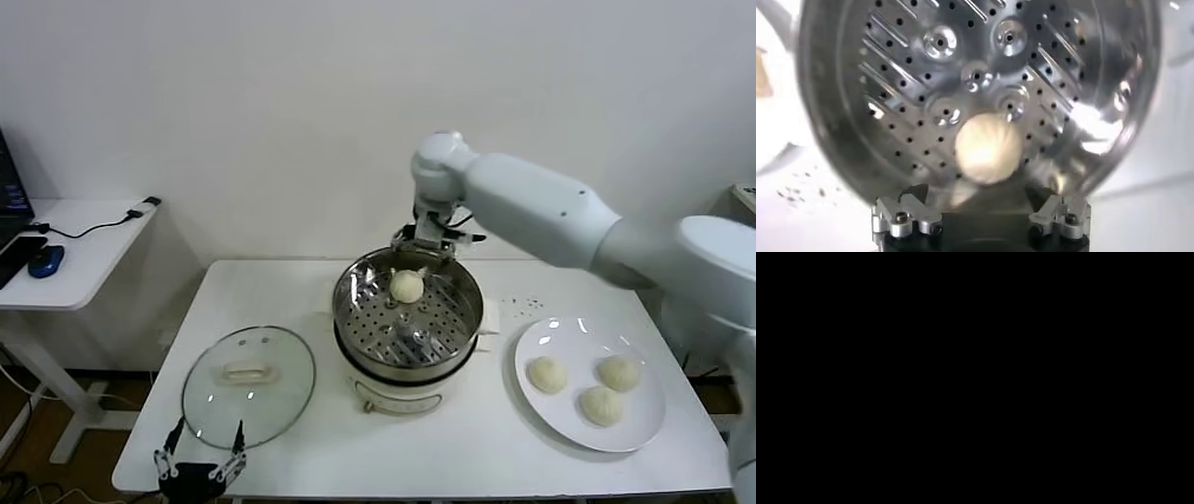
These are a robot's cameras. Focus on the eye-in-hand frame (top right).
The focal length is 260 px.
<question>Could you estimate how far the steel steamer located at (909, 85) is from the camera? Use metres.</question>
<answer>0.275 m</answer>
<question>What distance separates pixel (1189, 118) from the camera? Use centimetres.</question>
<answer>52.8 cm</answer>
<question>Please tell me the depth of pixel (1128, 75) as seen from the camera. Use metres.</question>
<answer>0.255 m</answer>
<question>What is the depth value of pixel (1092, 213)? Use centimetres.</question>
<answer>52.8 cm</answer>
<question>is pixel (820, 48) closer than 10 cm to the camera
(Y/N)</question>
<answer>N</answer>
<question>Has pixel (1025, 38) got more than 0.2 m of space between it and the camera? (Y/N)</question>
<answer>Y</answer>
